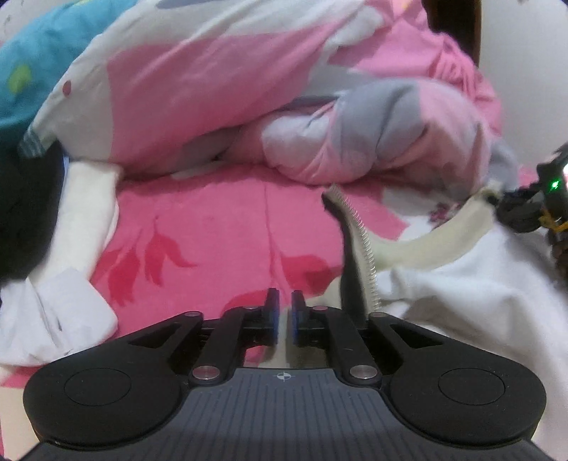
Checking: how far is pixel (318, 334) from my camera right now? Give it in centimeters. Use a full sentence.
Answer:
Pixel (318, 334) lies at roughly 10 centimeters from the camera.
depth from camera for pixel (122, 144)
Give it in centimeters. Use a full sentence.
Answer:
Looking through the camera, pixel (122, 144) is about 30 centimeters away.
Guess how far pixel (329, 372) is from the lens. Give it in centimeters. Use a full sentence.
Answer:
The camera sees pixel (329, 372) at a depth of 6 centimeters.
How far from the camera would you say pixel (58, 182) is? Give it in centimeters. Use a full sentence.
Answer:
Seen from the camera, pixel (58, 182) lies at a depth of 25 centimeters.
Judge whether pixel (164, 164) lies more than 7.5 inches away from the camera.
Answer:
yes
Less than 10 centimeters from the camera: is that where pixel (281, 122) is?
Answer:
no
